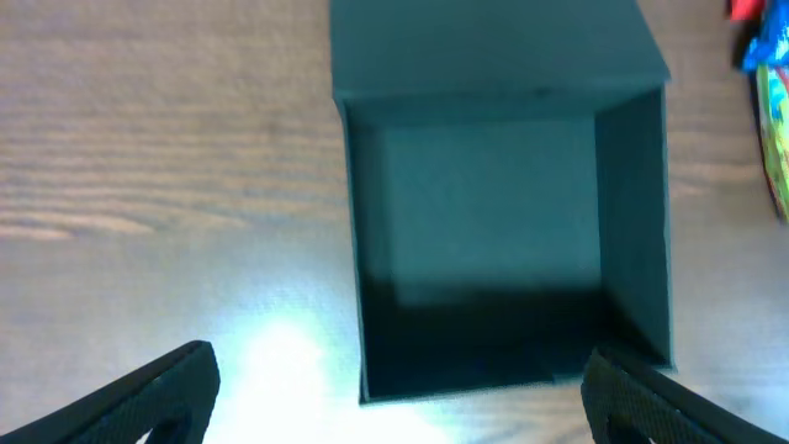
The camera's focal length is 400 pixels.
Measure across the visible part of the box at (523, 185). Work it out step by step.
Real span ≈ 20.9 cm
Endpoints: (351, 201), (666, 172)
Span in pixels = √((666 - 351)² + (201 - 172)²) = 316 px
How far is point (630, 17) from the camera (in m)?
0.252
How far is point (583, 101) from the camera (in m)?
0.267
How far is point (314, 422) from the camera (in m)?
0.316
